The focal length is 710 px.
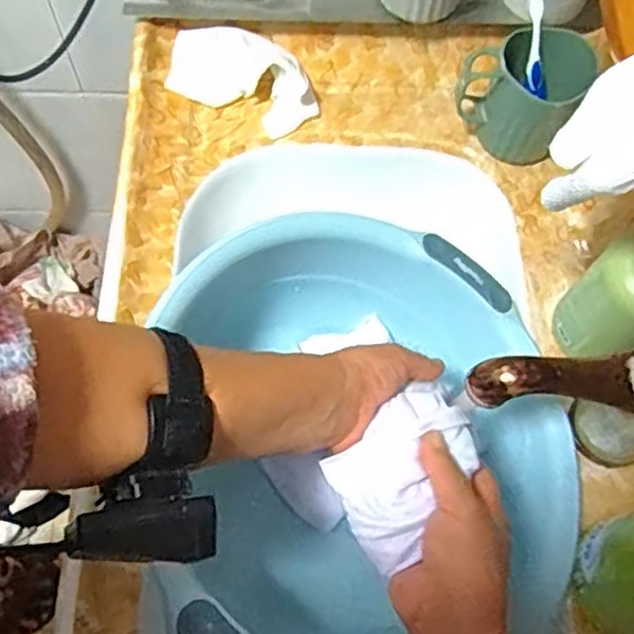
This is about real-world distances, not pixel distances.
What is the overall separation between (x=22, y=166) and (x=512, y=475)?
3.170 ft

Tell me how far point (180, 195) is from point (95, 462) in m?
0.38

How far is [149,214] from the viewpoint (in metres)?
0.64

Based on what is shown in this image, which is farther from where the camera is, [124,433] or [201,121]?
[201,121]

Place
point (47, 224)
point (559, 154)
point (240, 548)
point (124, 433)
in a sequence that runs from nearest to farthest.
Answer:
point (124, 433)
point (559, 154)
point (240, 548)
point (47, 224)

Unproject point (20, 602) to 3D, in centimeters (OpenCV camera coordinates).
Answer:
(-44.9, 43.1, 108.4)

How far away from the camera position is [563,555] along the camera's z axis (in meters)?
0.55

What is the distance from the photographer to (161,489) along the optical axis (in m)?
0.36

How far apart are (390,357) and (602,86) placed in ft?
0.72

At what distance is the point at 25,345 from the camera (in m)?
0.28

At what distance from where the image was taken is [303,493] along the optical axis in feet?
2.02

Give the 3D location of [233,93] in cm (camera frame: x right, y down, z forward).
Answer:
(-8.5, -22.7, 70.5)

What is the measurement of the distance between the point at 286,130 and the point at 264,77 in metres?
0.06

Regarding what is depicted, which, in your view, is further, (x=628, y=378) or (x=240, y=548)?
(x=240, y=548)

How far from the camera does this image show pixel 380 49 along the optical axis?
73.0 cm

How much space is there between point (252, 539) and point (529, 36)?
0.51 metres

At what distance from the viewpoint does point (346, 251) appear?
0.59 metres

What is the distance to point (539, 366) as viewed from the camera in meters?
0.45

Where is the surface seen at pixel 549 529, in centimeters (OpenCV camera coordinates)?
(18.2, 16.6, 56.8)

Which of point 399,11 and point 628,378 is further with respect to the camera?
point 399,11

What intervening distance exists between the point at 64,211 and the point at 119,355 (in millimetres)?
1019

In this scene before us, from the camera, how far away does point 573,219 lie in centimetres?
68.1

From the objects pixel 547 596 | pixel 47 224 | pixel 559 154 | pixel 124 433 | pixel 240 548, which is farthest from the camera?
pixel 47 224
